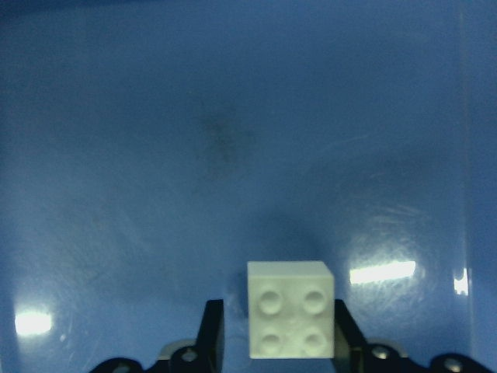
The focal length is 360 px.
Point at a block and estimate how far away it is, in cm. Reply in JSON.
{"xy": [290, 293], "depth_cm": 13.5}
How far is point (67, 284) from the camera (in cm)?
16.3
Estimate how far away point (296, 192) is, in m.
0.16
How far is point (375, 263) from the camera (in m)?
0.16
